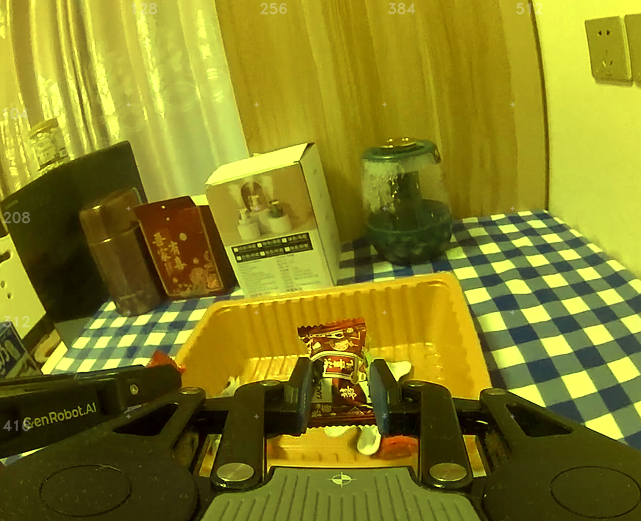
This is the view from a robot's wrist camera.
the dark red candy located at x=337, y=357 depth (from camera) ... 14.1 cm.
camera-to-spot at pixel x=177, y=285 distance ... 55.5 cm.
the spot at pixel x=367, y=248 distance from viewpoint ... 58.0 cm.
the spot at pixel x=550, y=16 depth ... 39.1 cm.
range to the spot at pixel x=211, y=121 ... 136.6 cm.
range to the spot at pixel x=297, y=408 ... 9.2 cm.
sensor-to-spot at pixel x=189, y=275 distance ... 54.4 cm.
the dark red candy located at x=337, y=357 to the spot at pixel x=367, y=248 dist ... 44.9 cm.
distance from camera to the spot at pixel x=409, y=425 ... 8.8 cm.
